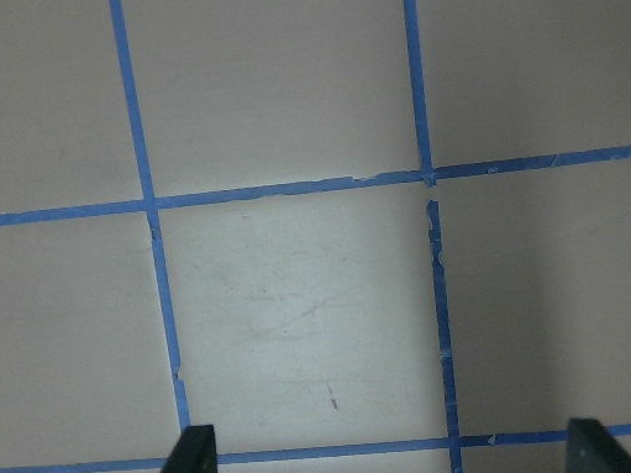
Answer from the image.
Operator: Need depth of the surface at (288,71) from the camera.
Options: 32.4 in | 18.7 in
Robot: 18.7 in
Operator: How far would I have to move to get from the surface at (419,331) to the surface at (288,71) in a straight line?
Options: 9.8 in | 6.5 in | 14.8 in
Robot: 9.8 in
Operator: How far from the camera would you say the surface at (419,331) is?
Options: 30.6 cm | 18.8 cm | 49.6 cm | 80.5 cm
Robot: 49.6 cm
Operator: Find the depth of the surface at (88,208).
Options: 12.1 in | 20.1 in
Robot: 20.1 in
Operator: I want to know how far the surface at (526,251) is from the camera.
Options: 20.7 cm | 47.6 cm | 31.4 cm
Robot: 47.6 cm
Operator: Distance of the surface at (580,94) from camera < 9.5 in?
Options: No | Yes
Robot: No
